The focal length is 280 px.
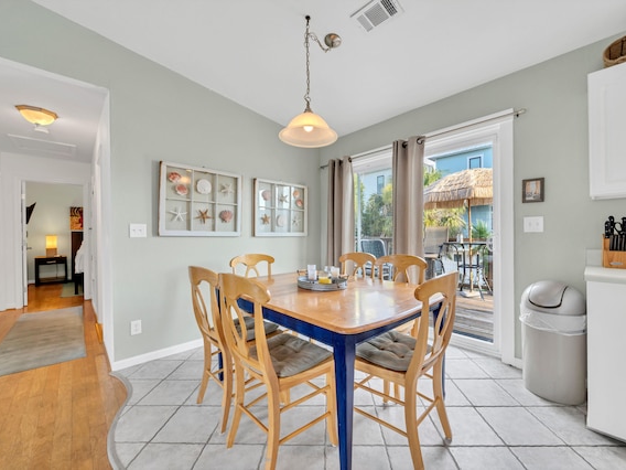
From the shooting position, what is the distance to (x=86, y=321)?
3.90 meters

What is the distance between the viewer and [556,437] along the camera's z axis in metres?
1.49

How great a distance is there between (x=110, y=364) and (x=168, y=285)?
810 millimetres

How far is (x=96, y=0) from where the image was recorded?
6.90 feet

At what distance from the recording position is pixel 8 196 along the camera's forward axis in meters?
4.34

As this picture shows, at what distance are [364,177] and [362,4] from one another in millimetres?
2007

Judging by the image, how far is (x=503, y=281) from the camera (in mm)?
2314

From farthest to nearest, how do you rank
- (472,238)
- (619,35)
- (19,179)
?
(19,179)
(472,238)
(619,35)

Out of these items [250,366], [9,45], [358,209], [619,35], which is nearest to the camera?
[250,366]

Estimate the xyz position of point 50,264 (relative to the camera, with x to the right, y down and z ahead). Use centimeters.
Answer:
(-585, 65, 660)

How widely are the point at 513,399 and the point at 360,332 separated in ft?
4.98

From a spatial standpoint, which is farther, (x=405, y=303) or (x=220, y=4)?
(x=220, y=4)

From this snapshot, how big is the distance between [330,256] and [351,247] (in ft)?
1.05

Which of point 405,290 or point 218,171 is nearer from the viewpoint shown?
point 405,290

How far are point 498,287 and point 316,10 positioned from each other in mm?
2630

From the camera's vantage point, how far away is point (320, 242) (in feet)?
13.5

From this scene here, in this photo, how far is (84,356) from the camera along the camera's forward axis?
2828 millimetres

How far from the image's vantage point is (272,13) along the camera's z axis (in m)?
2.09

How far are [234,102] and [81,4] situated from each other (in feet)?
4.46

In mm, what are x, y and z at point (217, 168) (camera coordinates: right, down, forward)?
(-1016, -720, 3090)

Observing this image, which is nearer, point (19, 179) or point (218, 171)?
point (218, 171)

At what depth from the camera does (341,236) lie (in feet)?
11.9

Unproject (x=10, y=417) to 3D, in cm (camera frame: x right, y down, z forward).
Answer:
(-192, 117, 190)
